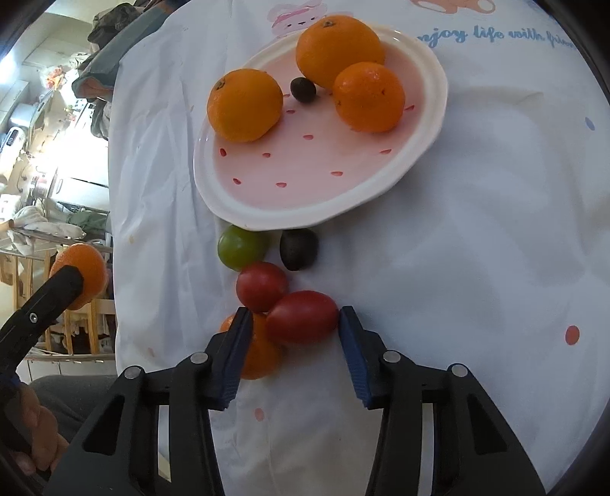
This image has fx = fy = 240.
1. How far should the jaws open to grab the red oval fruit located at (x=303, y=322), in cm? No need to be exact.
~4cm
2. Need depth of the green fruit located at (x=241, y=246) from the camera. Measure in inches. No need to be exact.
~6in
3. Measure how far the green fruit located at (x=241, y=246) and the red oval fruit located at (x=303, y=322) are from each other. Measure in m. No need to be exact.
~0.06m
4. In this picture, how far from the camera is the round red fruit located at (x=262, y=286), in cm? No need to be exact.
~13cm
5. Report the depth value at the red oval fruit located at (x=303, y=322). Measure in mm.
~111mm
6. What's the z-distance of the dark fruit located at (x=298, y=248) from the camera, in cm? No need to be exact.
~13cm
